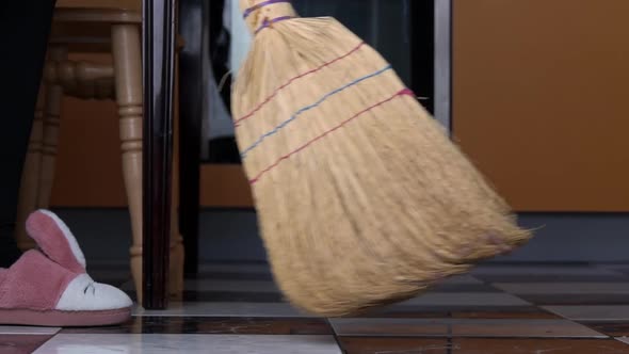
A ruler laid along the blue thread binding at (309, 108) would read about 0.20 meters.
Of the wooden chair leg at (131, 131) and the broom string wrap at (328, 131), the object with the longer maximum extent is the wooden chair leg.
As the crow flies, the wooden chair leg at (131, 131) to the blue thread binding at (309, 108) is 0.53 meters.
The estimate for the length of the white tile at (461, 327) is 0.35 meters.
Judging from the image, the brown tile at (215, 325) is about 0.35 meters long.
